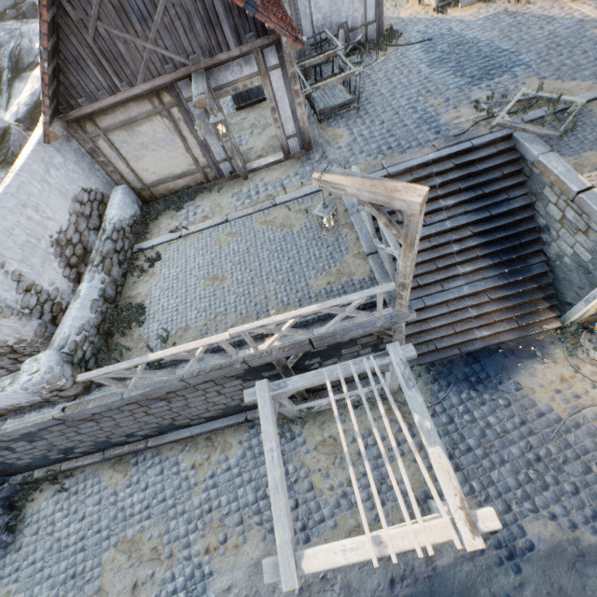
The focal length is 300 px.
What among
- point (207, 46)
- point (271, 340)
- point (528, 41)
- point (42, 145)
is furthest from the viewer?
point (528, 41)

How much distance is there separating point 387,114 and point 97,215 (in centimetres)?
909

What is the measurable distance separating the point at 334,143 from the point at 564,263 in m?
7.00

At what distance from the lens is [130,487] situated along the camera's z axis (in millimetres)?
8727

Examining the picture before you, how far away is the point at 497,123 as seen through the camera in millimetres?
7828

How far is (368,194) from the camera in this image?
3773 mm

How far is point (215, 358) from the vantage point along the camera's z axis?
5961 mm

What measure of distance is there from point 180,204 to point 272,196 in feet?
9.65

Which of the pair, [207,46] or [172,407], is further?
[172,407]

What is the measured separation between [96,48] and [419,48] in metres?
10.4

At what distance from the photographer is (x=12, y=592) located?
317 inches

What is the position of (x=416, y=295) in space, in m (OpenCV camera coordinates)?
(3.28, -0.09, 8.29)

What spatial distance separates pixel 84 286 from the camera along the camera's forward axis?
23.4 feet

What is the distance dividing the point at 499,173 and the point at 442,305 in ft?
12.2

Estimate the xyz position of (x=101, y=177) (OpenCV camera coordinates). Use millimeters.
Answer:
(-5690, -3484, 8609)

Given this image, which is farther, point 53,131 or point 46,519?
point 46,519

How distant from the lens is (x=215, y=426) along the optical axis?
28.3ft

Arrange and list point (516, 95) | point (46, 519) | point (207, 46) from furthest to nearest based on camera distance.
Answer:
point (46, 519) → point (516, 95) → point (207, 46)

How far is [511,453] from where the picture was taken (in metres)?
7.12

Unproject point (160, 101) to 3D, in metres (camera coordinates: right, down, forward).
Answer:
(-3.37, -4.84, 7.32)

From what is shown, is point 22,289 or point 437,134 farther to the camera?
point 437,134

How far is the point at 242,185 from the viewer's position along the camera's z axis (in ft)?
30.2

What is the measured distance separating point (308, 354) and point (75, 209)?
694 cm
